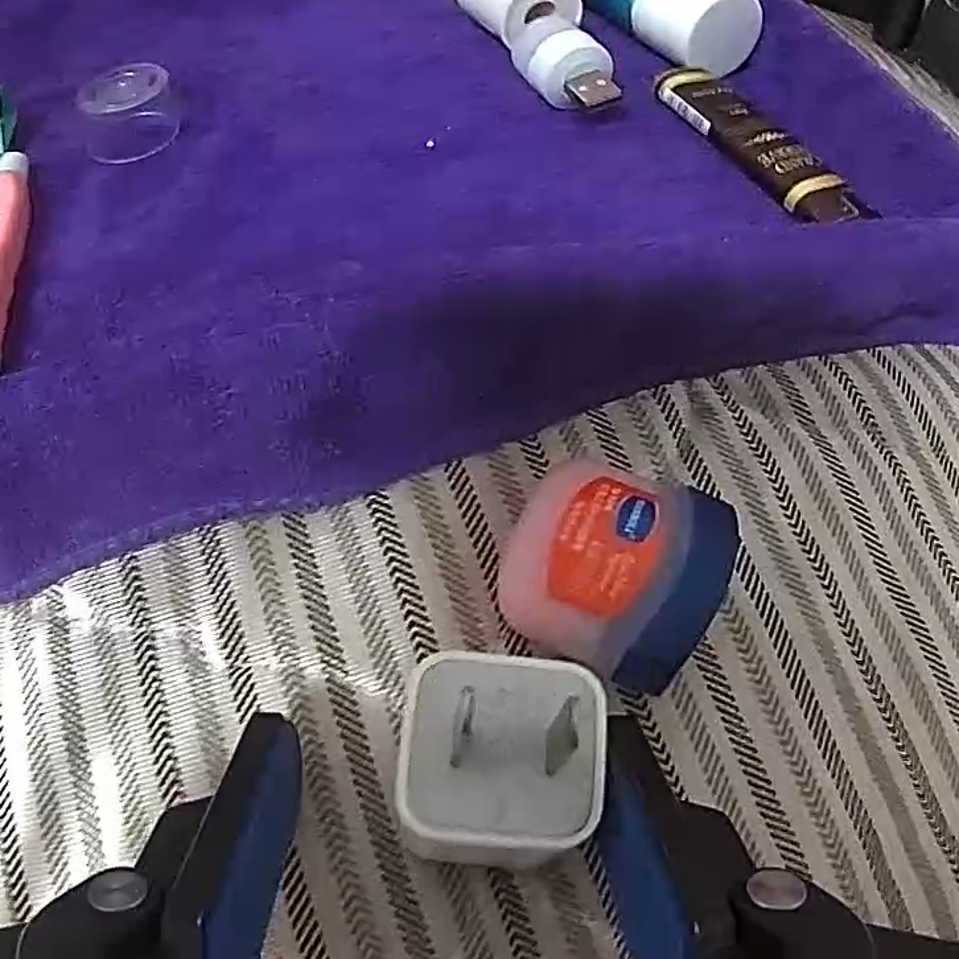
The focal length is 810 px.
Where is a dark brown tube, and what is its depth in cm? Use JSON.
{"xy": [765, 148], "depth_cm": 19.4}
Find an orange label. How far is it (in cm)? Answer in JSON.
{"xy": [620, 571], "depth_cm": 12.5}
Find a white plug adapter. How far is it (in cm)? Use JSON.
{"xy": [503, 776], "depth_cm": 10.7}
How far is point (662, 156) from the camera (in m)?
0.202
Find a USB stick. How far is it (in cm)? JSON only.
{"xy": [569, 75], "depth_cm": 19.8}
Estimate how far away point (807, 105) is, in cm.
20.9
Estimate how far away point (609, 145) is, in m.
0.203
